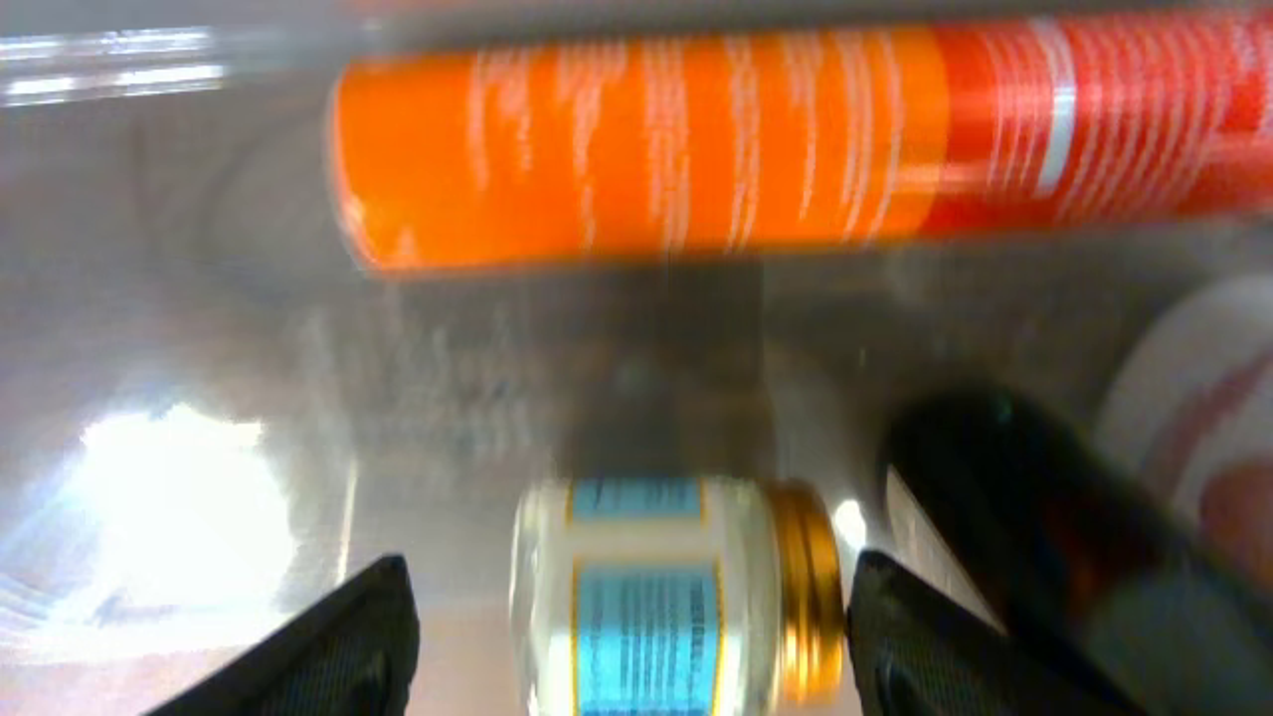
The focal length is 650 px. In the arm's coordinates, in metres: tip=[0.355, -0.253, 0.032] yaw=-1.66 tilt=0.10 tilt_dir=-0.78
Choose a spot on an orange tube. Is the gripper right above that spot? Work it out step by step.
Orange tube: at (832, 138)
Going straight down, the gripper lands at: (633, 588)
Offset right in the image ≈ 0.026 m
Offset up in the image ≈ 0.063 m
Image right, in the arm's axes = (cos(yaw), sin(yaw)) = (cos(-1.66), sin(-1.66)) = (-0.089, -0.996)
Image up, in the arm's axes = (-sin(yaw), cos(yaw)) = (0.996, -0.089)
Move = offset right * image right + offset up * image up = 0.026 * (-0.089, -0.996) + 0.063 * (0.996, -0.089) = (0.060, -0.032) m
Goal = tip + move = (0.355, -0.253) + (0.060, -0.032) = (0.415, -0.285) m
Length of the move = sqrt(0.060^2 + (-0.032)^2) = 0.068 m
Lined up (within 0.02 m)? 0.068 >= 0.02, so no
